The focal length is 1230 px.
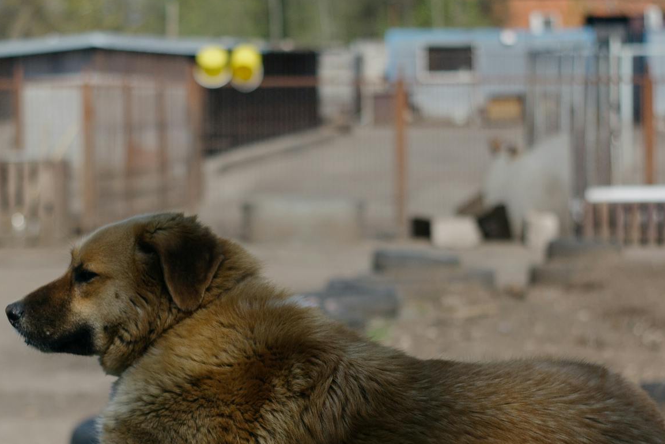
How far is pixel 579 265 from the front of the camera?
538 inches

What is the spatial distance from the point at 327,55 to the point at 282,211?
1472 inches

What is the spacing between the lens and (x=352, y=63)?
57.7m

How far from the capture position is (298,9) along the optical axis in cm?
7701

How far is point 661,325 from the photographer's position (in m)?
10.9

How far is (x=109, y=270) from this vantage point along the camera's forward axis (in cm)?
357

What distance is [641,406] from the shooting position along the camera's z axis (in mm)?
3353

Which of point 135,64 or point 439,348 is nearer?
point 439,348

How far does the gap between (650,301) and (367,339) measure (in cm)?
869

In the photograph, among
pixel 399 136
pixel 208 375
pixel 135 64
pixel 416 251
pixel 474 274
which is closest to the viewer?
pixel 208 375

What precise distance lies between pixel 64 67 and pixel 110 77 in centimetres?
119

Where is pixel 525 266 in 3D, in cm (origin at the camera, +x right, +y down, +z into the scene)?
(265, 62, 1702)

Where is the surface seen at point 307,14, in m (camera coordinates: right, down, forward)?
(-1.58, -12.97, 77.04)

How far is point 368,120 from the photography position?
52.1m

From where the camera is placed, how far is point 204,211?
25479 mm

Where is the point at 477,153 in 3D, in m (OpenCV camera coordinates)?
(4.19, -1.97, 35.83)

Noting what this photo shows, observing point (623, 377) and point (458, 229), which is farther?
point (458, 229)

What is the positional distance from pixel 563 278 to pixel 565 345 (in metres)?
3.25

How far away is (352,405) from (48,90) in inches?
924

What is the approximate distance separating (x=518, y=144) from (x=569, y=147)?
18849 millimetres

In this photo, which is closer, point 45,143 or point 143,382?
point 143,382

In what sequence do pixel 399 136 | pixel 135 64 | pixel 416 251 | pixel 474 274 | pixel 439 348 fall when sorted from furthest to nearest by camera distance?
1. pixel 135 64
2. pixel 399 136
3. pixel 416 251
4. pixel 474 274
5. pixel 439 348

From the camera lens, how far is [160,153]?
24549mm
